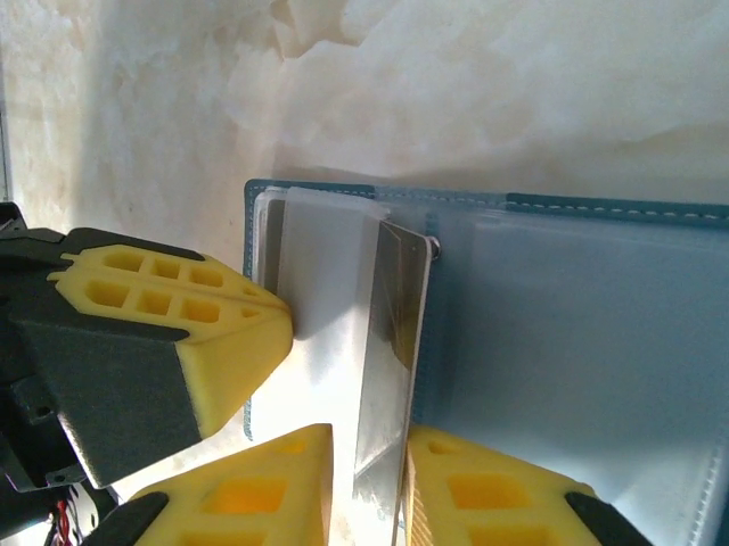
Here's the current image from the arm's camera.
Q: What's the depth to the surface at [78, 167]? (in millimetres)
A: 286
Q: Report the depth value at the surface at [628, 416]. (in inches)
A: 3.8
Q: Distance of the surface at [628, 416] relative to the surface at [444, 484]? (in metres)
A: 0.054
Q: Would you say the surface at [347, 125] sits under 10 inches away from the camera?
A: Yes
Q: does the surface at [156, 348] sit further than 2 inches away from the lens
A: Yes
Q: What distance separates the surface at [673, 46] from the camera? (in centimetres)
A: 8.5
